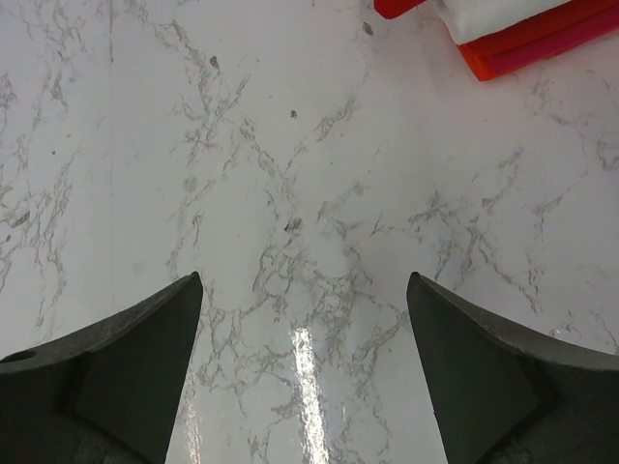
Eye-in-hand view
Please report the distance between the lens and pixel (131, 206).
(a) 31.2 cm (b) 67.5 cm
(a) 31.2 cm
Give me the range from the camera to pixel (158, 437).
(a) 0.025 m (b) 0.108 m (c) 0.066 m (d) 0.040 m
(b) 0.108 m
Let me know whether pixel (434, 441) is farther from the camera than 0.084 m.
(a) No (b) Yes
(b) Yes
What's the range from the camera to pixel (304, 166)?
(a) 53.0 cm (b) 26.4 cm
(b) 26.4 cm
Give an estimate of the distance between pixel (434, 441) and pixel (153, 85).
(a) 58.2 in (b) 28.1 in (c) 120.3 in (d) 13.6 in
(d) 13.6 in
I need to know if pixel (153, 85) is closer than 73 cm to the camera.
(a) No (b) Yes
(b) Yes
